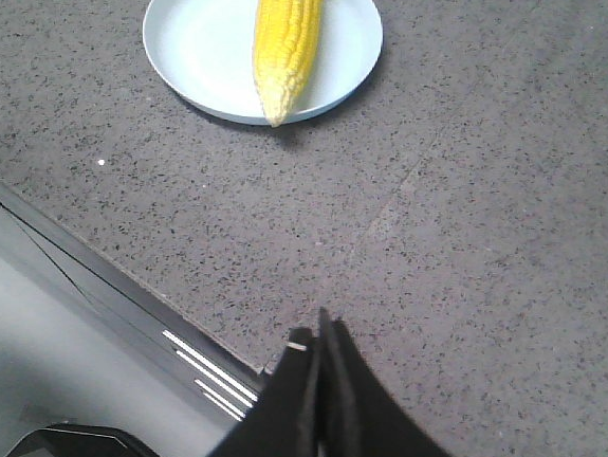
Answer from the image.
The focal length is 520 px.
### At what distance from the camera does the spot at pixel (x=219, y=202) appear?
13.8 in

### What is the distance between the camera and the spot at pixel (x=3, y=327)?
48.2 in

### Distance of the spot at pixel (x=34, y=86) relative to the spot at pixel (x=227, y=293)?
8.7 in

